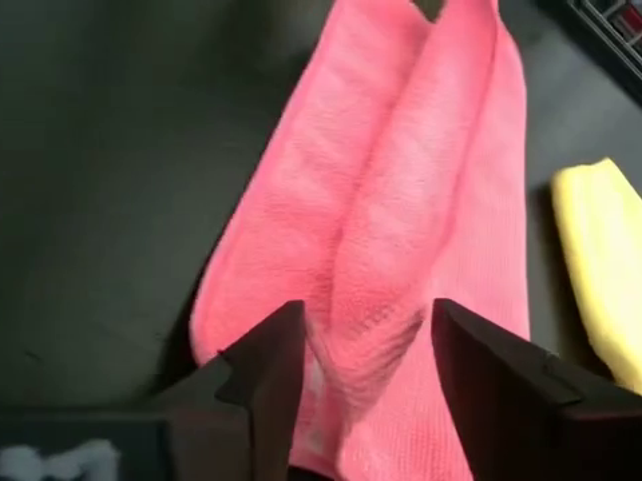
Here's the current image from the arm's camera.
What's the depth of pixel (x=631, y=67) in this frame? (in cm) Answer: The camera is 53.2 centimeters from pixel (x=631, y=67).
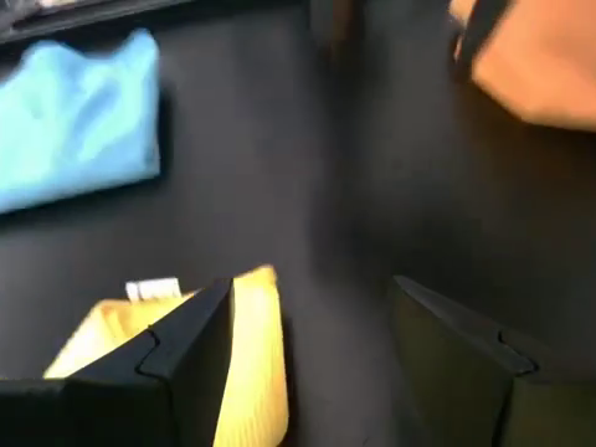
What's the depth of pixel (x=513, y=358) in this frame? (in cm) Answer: The camera is 6.5 centimeters from pixel (x=513, y=358).
